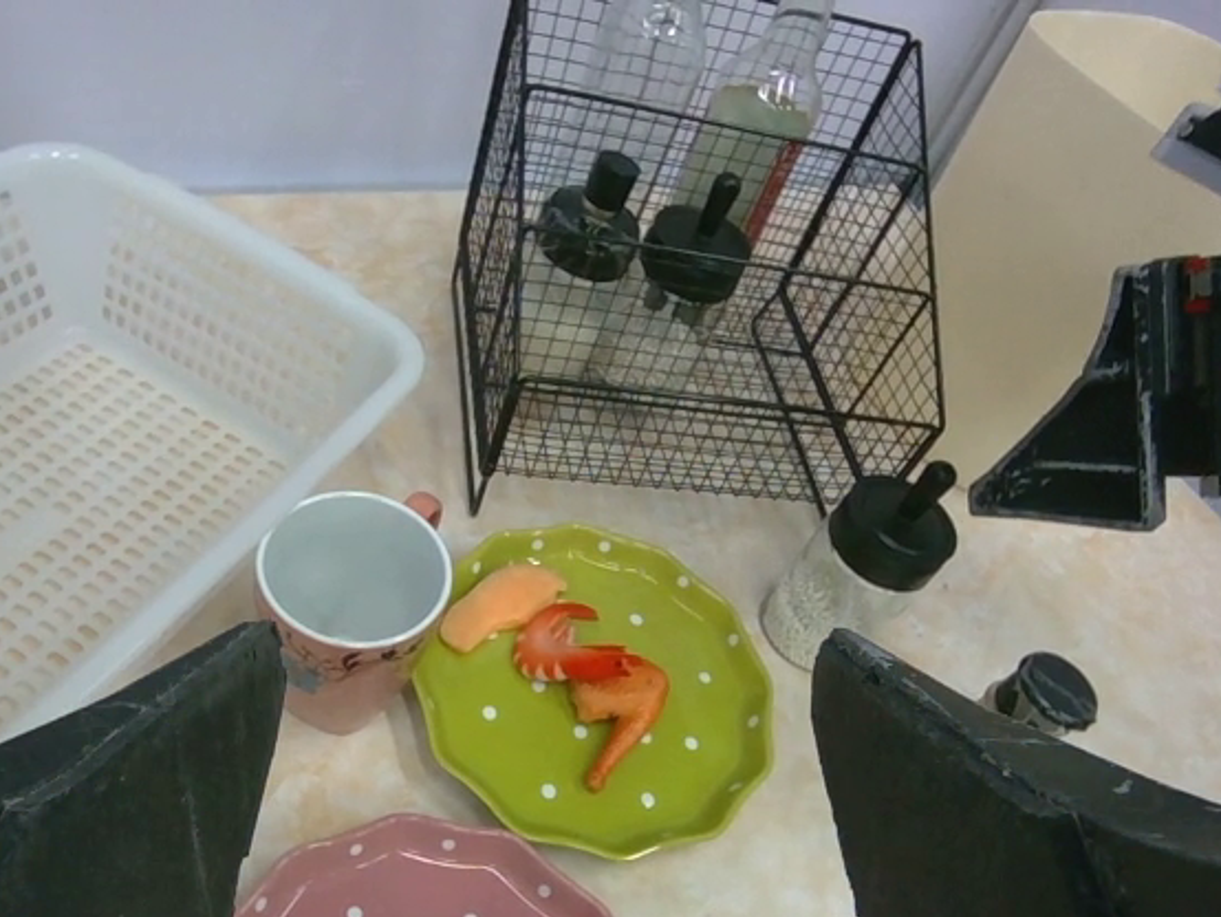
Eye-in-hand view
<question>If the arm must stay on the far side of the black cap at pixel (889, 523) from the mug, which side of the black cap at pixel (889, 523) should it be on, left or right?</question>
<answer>right</answer>
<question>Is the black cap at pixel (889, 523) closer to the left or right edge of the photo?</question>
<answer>right</answer>
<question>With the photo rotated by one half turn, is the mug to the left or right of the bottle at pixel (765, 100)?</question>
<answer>right</answer>
